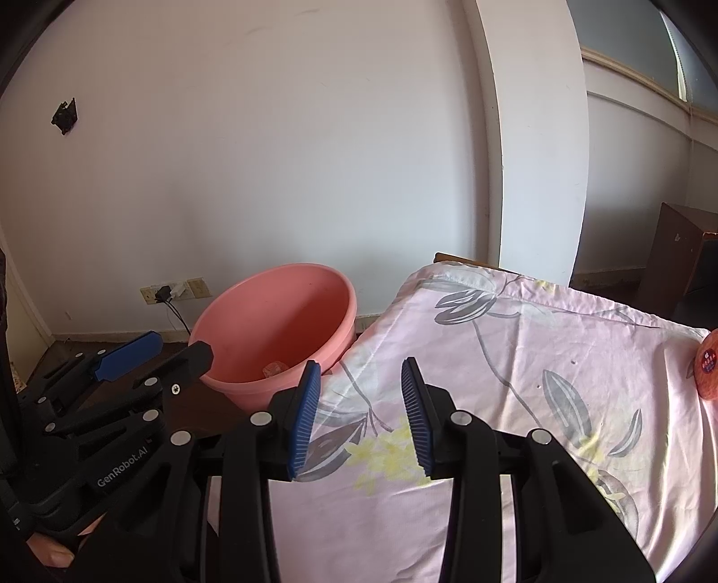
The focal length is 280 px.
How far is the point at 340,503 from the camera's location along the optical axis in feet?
0.544

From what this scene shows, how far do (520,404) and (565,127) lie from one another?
64.8cm

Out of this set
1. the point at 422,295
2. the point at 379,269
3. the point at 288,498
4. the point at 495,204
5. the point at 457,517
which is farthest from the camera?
the point at 379,269

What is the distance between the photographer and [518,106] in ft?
1.407

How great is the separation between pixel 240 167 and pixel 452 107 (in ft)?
1.939

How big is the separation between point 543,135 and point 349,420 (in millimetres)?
690

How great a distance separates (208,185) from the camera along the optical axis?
27.49 inches

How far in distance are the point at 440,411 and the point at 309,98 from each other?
726 mm

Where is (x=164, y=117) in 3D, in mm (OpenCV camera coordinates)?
(-600, -545, 546)

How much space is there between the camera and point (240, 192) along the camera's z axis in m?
0.715

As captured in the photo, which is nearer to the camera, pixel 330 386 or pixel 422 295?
pixel 330 386

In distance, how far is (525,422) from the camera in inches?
7.39

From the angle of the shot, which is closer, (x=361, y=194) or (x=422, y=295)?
(x=422, y=295)

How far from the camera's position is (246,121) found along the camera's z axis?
586mm

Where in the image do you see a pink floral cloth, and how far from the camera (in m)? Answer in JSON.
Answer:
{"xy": [516, 359], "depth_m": 0.241}

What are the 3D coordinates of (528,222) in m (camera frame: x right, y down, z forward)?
(0.431, -0.188, 0.595)

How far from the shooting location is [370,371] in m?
0.264

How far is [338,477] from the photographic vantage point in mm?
185
